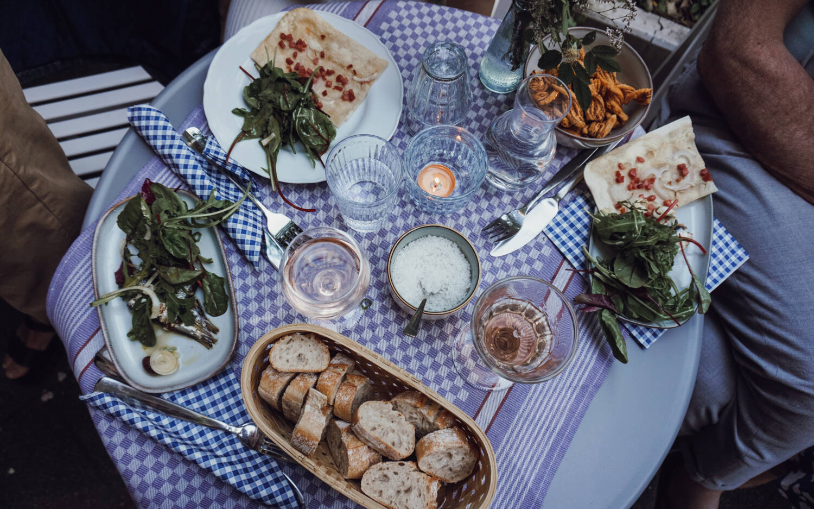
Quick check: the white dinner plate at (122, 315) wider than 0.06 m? Yes
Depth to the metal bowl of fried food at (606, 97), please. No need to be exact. About 0.58 m
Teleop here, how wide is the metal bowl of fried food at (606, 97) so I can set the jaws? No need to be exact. About 0.13 m
